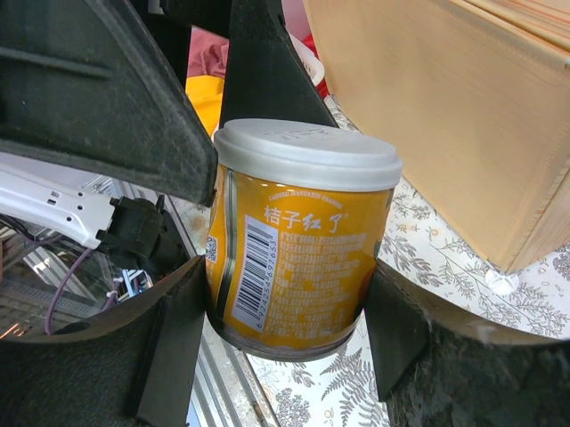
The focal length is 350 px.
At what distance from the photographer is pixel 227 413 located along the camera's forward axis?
0.440 meters

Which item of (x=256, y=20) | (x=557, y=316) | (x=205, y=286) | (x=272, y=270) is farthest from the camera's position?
(x=557, y=316)

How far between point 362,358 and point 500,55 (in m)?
0.346

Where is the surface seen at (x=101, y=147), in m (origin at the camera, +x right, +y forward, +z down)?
(-0.046, 0.085, -0.017)

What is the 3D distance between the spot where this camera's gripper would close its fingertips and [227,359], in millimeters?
376

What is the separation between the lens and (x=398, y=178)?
0.110m

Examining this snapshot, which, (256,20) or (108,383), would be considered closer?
(108,383)

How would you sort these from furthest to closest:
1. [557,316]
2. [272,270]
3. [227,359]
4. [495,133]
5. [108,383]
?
[227,359]
[557,316]
[495,133]
[272,270]
[108,383]

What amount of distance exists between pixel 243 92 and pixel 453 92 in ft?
0.655

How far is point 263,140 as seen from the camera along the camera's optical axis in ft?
0.314

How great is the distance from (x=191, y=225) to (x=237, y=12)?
18.41 inches

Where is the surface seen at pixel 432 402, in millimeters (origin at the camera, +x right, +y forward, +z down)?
(30, 72, 39)

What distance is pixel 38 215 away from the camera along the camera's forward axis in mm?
401

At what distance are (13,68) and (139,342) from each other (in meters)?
0.077

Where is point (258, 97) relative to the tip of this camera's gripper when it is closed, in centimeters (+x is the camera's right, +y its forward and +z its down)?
(-1.4, 2.3, -7.8)

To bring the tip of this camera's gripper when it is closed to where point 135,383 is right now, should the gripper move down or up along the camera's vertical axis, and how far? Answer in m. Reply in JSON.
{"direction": "down", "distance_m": 0.019}

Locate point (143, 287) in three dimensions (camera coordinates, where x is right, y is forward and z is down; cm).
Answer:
(-24.0, 57.8, 11.7)

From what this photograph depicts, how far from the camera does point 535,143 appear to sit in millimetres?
235

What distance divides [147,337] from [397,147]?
0.447 m

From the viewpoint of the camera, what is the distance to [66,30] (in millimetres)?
81

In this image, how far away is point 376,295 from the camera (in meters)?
0.119

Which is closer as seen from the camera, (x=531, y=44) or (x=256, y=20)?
(x=256, y=20)

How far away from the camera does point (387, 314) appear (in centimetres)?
10.4

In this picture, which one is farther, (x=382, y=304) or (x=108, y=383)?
(x=382, y=304)

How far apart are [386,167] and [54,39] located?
0.091 meters

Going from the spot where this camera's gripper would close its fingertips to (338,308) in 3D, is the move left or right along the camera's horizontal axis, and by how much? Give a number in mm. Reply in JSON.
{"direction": "right", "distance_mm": 17}

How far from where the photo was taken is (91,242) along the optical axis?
1.400 ft
